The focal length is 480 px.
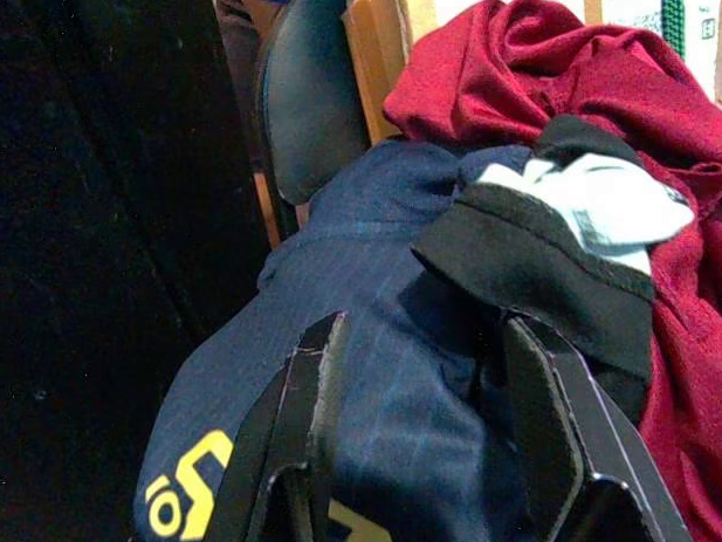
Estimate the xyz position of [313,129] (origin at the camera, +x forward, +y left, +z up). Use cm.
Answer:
(40.0, 4.0, 11.8)

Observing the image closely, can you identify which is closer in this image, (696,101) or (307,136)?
(696,101)

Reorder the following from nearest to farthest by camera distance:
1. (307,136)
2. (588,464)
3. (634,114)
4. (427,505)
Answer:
1. (588,464)
2. (427,505)
3. (634,114)
4. (307,136)

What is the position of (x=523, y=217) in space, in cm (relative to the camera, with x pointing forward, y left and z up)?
(12.1, -4.1, 1.4)

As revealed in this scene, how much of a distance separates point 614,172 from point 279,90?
0.996 ft

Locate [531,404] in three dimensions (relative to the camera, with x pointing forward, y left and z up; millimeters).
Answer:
(88, -32, -25)

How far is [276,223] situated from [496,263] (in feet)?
1.077

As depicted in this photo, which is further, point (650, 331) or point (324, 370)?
point (650, 331)

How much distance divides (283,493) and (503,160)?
14.0 cm

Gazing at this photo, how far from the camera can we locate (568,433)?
7.3 cm

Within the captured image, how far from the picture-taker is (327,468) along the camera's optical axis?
8.2 centimetres

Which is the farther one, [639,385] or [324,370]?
[639,385]

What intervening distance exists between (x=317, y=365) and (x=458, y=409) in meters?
0.052

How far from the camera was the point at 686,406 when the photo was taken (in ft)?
0.415

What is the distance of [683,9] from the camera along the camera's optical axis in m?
0.306

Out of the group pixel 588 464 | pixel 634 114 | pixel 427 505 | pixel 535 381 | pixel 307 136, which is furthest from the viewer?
pixel 307 136

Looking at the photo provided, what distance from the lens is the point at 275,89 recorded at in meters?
0.380

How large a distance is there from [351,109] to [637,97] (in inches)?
10.34

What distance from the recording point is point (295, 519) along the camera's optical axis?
0.071 m

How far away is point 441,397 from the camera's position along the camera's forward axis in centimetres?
12.6

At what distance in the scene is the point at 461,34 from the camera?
214 mm

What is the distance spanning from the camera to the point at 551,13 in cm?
20.4

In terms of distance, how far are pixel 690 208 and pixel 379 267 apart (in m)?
0.097
